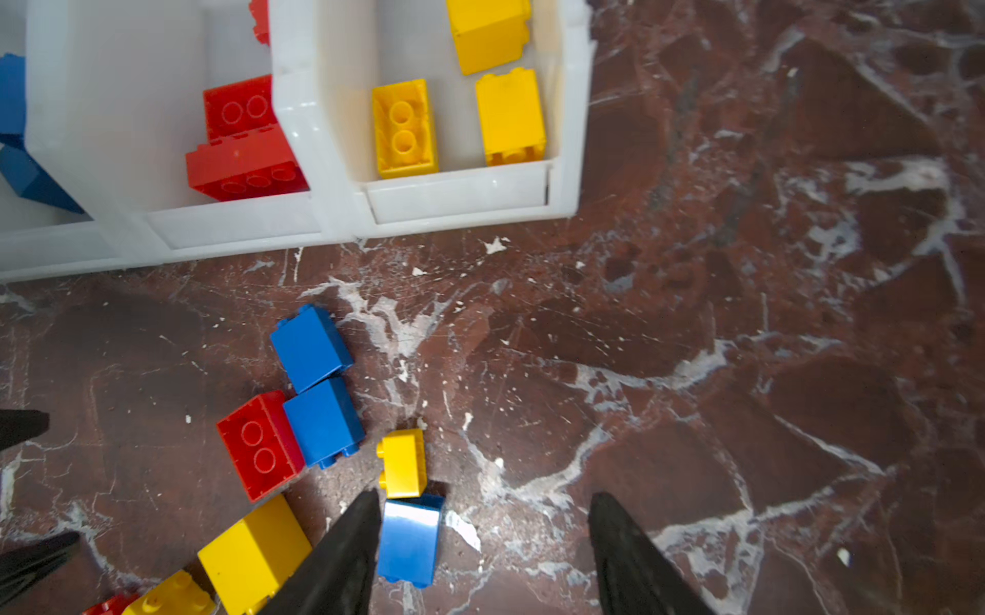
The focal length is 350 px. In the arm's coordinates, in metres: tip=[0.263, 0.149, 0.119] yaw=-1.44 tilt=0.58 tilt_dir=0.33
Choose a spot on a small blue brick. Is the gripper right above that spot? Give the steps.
Small blue brick: pixel (326, 426)
Spot straight below the gripper: (501, 418)
Error right in the image ≈ -0.100 m
Error up in the image ≈ -0.002 m
Image right, in the arm's axes = (cos(yaw), sin(yaw)) = (cos(-1.44), sin(-1.44)) = (0.130, -0.991)
Image up, in the arm's axes = (-sin(yaw), cos(yaw)) = (0.991, 0.130)
Move = error right × image right + error up × image up = -0.100 × (0.130, -0.991) + (-0.002) × (0.991, 0.130) = (-0.015, 0.099) m
Goal = tip + move = (0.263, 0.149) + (-0.015, 0.099) = (0.248, 0.248) m
Length of the move = √((-0.015)² + 0.099²) = 0.100 m
Lined up (within 0.02 m)? 0.100 ≥ 0.02, so no
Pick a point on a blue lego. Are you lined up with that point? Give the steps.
Blue lego: pixel (412, 517)
Spot straight below the gripper: (501, 418)
Error right in the image ≈ -0.049 m
Error up in the image ≈ -0.048 m
Image right, in the arm's axes = (cos(yaw), sin(yaw)) = (cos(-1.44), sin(-1.44)) = (0.130, -0.991)
Image up, in the arm's axes = (-sin(yaw), cos(yaw)) = (0.991, 0.130)
Move = error right × image right + error up × image up = -0.049 × (0.130, -0.991) + (-0.048) × (0.991, 0.130) = (-0.054, 0.042) m
Goal = tip + move = (0.263, 0.149) + (-0.054, 0.042) = (0.209, 0.191) m
Length of the move = √((-0.054)² + 0.042²) = 0.068 m
Lined up (within 0.02 m)? 0.068 ≥ 0.02, so no
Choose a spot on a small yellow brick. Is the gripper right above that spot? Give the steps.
Small yellow brick: pixel (511, 118)
Spot straight below the gripper: (501, 418)
Error right in the image ≈ 0.009 m
Error up in the image ≈ 0.151 m
Image right, in the arm's axes = (cos(yaw), sin(yaw)) = (cos(-1.44), sin(-1.44)) = (0.130, -0.991)
Image up, in the arm's axes = (-sin(yaw), cos(yaw)) = (0.991, 0.130)
Move = error right × image right + error up × image up = 0.009 × (0.130, -0.991) + 0.151 × (0.991, 0.130) = (0.151, 0.011) m
Goal = tip + move = (0.263, 0.149) + (0.151, 0.011) = (0.414, 0.160) m
Length of the move = √(0.151² + 0.011²) = 0.151 m
Lined up (within 0.02 m)? 0.151 ≥ 0.02, so no
